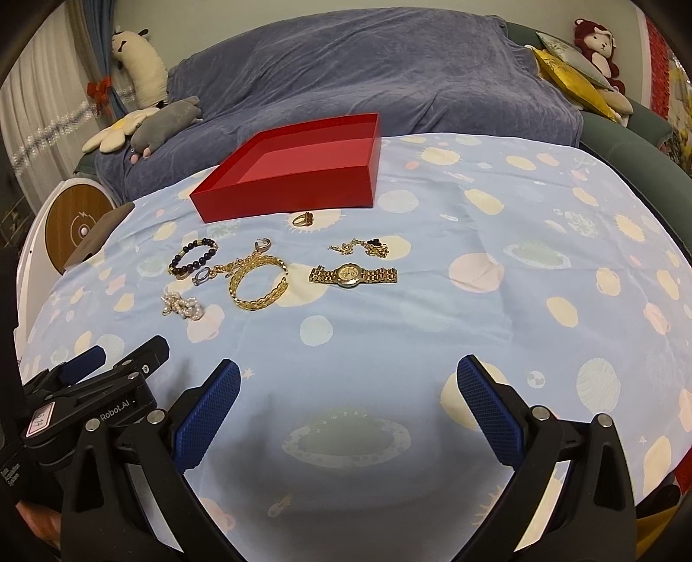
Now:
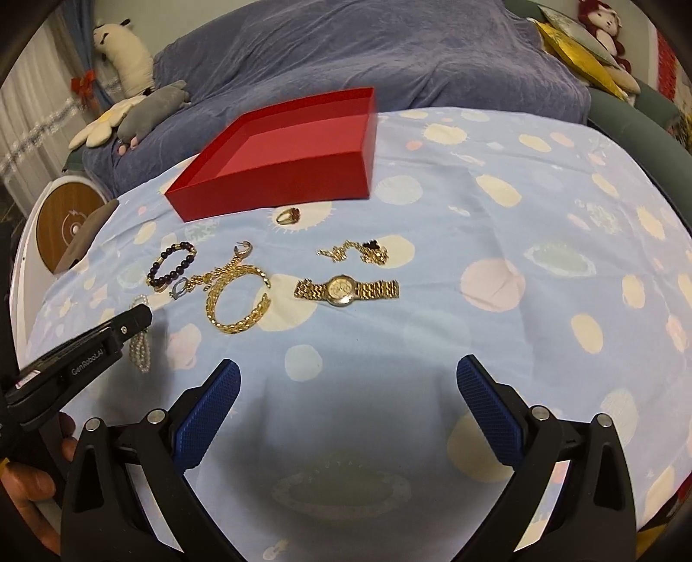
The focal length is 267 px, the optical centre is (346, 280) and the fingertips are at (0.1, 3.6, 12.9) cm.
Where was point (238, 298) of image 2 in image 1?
[258, 282]
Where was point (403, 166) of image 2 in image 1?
[402, 182]
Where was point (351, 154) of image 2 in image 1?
[358, 168]
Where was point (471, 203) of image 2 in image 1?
[459, 211]
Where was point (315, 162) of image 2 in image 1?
[328, 174]
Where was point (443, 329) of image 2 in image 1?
[433, 304]
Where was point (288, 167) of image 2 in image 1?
[301, 178]
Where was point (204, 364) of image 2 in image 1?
[226, 335]
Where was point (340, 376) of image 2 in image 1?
[346, 340]
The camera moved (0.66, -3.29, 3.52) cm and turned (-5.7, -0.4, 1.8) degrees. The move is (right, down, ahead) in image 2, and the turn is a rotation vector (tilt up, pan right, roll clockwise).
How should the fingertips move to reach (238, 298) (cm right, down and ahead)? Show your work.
In image 1: (258, 282)
Lens distortion: small
Without the rotation = (258, 282) rotated by (5.7, 0.4, -1.8) degrees = (259, 258)
Parallax in y = 258 - 298 = -40 px
Pixels from centre = 258 - 280 = -22 px
Depth = (focal length * move down - pixels from centre * move ahead) / parallax = (267 * (-3.29) - (-22) * 3.52) / (-40) = (-878.43 - (-77.44)) / (-40) = -800.99 / (-40) = 20.0 cm
Right of the camera ~ -8.6 cm
Down from the camera ~ 1.4 cm
From the fingertips = (right, down, depth) - fingertips = (-8.6, 1.4, 20.0) - (0.1, 3.6, 12.9) = (-8.7, -2.2, 7.1) cm
Is that point where the fingertips would close? no
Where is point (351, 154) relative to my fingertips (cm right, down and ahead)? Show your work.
In image 1: (358, 168)
Lens distortion: small
Without the rotation = (358, 168) rotated by (5.7, 0.4, -1.8) degrees = (356, 135)
Parallax in y = 135 - 154 = -19 px
Pixels from centre = 135 - 280 = -145 px
Depth = (focal length * move down - pixels from centre * move ahead) / parallax = (267 * (-3.29) - (-145) * 3.52) / (-19) = (-878.43 - (-510.4)) / (-19) = -368.03 / (-19) = 19.4 cm
Right of the camera ~ 0.4 cm
Down from the camera ~ -9.9 cm
From the fingertips = (right, down, depth) - fingertips = (0.4, -9.9, 19.4) - (0.1, 3.6, 12.9) = (0.3, -13.5, 6.5) cm
Is that point where the fingertips would close? no
